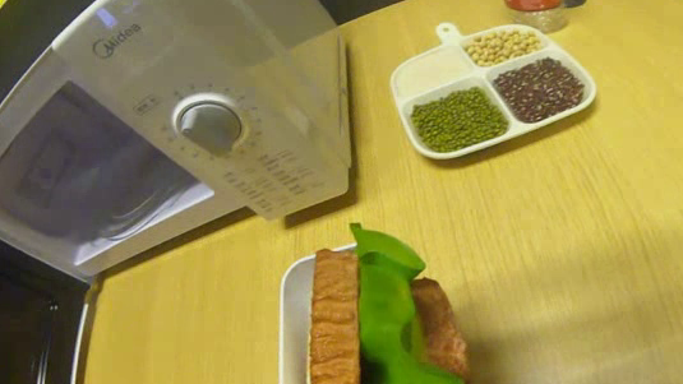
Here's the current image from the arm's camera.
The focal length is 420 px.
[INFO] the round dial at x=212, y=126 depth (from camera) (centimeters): 25.0
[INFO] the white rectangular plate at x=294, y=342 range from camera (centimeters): 23.5
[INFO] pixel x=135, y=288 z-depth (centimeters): 43.7
